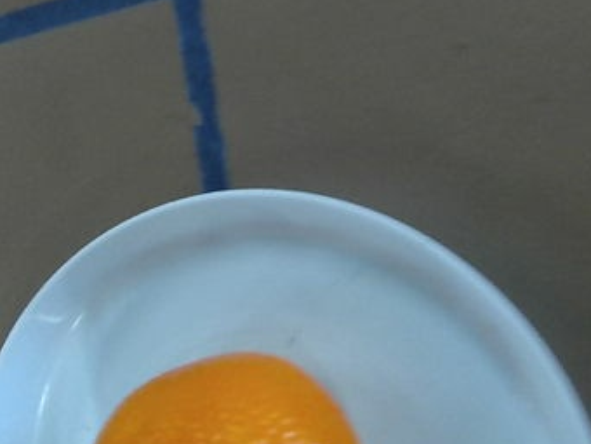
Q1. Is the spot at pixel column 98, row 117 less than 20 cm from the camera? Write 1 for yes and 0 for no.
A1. 0

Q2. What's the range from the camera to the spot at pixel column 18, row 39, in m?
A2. Roughly 0.299 m from the viewpoint.

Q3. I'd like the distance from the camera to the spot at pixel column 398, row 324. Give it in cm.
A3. Roughly 25.0 cm from the viewpoint.

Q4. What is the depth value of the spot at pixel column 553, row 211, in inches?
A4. The camera is 9.8 in from the spot at pixel column 553, row 211.

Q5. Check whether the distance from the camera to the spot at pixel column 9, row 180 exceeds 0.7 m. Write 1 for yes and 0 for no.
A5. 0

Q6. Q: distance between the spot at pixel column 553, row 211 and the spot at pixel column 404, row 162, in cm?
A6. roughly 4.7 cm

